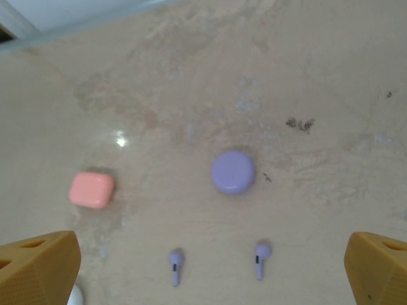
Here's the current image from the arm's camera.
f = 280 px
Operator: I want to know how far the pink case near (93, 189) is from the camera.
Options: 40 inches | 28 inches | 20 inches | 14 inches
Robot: 14 inches
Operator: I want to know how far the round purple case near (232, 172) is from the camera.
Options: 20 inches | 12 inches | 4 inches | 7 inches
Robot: 12 inches
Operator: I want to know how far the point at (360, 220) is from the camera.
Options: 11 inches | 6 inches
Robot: 11 inches
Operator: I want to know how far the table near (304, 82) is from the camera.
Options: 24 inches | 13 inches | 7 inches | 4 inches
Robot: 13 inches
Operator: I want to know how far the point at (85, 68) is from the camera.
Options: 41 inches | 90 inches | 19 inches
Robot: 19 inches
